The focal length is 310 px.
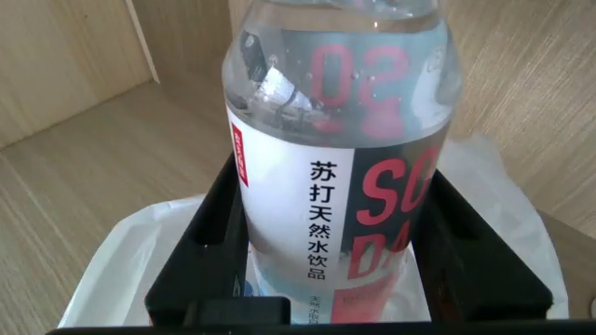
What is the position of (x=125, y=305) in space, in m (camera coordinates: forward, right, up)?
(0.155, -0.087, -0.073)

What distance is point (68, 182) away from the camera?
305 mm

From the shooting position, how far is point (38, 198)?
0.292 meters

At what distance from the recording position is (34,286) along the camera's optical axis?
24.2 cm

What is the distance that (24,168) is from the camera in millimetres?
314

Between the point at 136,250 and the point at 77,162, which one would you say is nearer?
the point at 136,250

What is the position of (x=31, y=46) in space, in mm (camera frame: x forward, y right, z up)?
(309, -268, 122)

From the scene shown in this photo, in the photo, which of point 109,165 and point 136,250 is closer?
point 136,250

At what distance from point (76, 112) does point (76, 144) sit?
0.058 meters

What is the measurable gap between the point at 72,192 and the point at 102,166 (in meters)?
0.037

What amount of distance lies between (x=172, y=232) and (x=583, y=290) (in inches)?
13.10

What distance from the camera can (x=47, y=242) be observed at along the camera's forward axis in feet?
0.870

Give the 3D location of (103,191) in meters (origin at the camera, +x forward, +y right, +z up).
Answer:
(0.299, -0.188, -0.026)

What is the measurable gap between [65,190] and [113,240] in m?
0.193

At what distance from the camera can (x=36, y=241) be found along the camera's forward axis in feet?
0.870

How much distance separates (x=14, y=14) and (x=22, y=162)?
145 mm

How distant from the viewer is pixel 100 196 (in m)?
0.295

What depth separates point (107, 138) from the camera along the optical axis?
1.127ft

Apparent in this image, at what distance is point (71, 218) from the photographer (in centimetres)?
28.0

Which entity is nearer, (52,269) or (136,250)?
(136,250)

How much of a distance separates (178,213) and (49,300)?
16.0 cm
